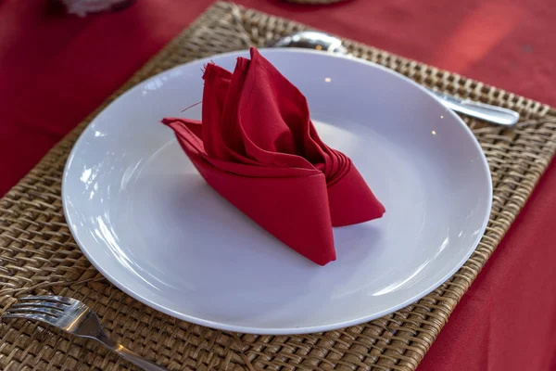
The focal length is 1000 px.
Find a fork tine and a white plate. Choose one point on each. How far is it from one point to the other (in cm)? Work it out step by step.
Fork tine: pixel (40, 305), depth ≈ 58.6 cm
White plate: pixel (241, 257), depth ≈ 60.1 cm
Difference in the image plane ≈ 12.0 cm
Depth difference = 60.1 - 58.6 = 1.5 cm
Straight-line distance = √(difference in the image plane² + depth difference²) = √(12.0² + 1.5²) = 12.1 cm
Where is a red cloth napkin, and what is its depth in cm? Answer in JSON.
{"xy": [273, 158], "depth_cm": 58.3}
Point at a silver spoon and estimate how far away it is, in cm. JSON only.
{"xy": [442, 97], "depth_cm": 72.1}
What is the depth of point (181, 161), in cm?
67.0
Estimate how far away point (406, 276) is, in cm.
58.5
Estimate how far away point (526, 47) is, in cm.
79.1
